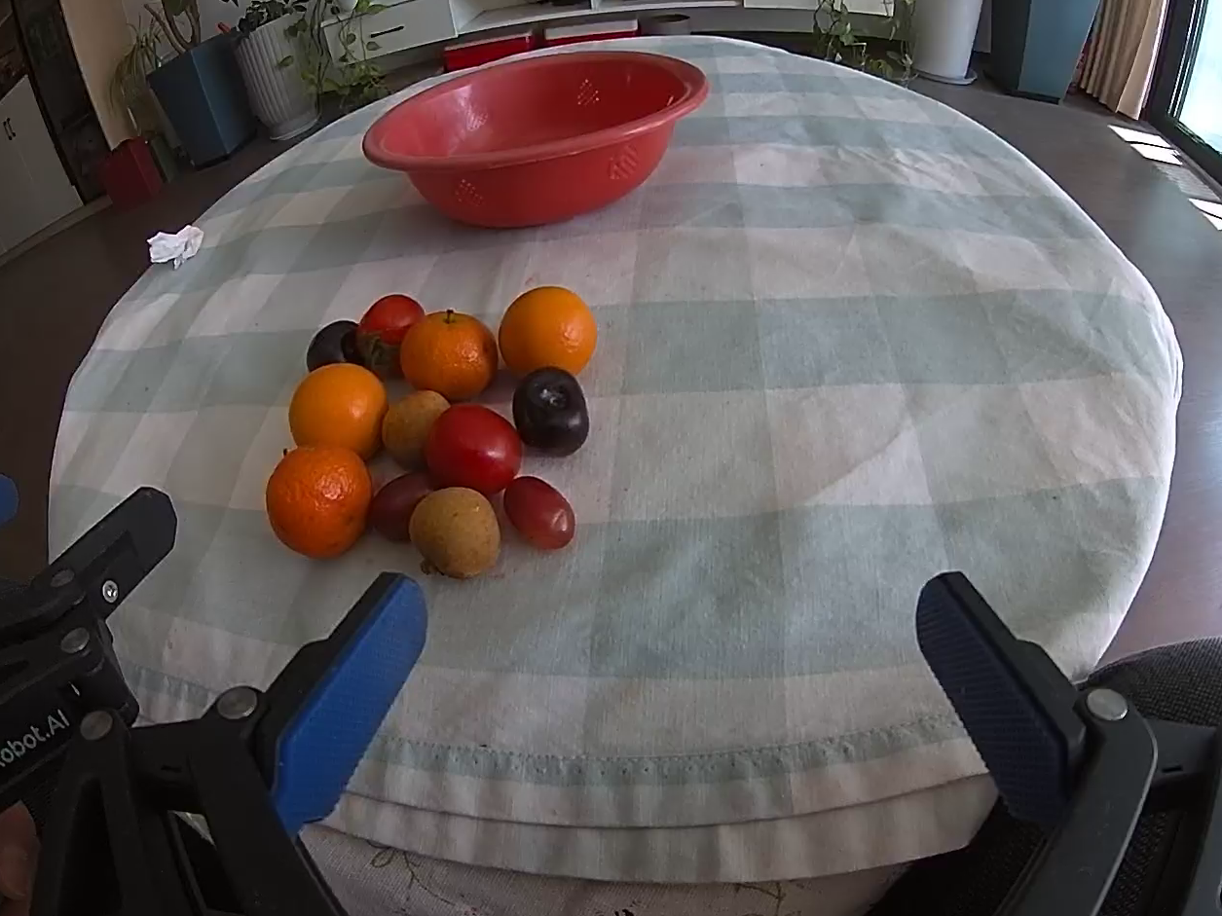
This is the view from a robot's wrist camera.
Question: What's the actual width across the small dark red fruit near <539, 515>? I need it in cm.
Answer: About 2.5 centimeters.

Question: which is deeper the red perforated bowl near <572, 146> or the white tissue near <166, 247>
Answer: The white tissue.

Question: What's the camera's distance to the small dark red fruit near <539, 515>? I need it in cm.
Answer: About 17.3 centimeters.

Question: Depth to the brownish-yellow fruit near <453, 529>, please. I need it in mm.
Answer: About 161 millimeters.

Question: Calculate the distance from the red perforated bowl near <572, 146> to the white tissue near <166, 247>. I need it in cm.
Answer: About 33.6 centimeters.

